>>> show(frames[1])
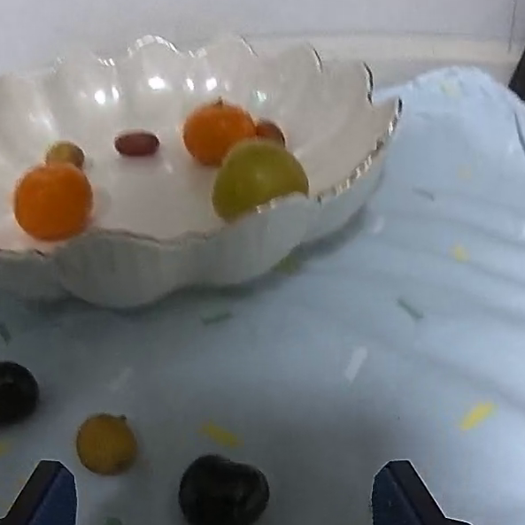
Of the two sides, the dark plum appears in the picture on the left.
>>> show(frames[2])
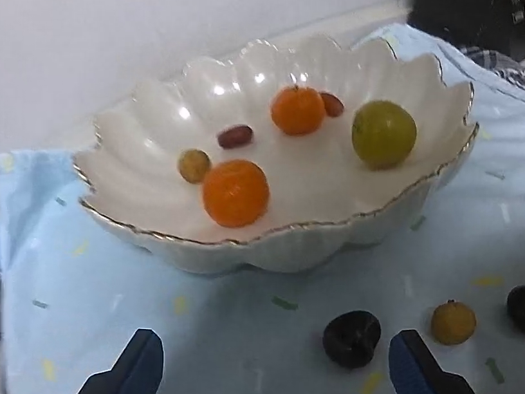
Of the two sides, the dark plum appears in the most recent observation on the right.
